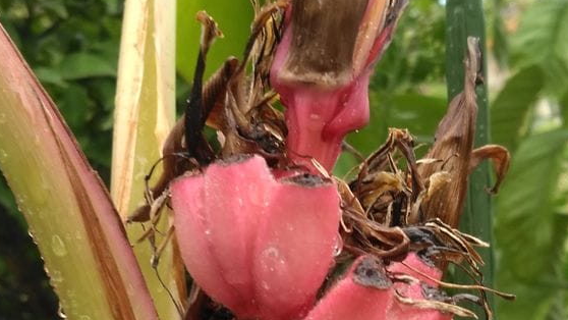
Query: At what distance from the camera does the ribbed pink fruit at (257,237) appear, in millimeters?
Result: It's 179 millimeters away.
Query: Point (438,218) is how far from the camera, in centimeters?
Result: Somewhere near 20.0 centimeters.
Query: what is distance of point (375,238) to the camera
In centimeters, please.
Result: It's 18.9 centimeters away.
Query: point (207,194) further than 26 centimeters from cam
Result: no
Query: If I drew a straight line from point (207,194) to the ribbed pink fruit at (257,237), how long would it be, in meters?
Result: The distance is about 0.011 meters.
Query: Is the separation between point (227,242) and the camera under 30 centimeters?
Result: yes
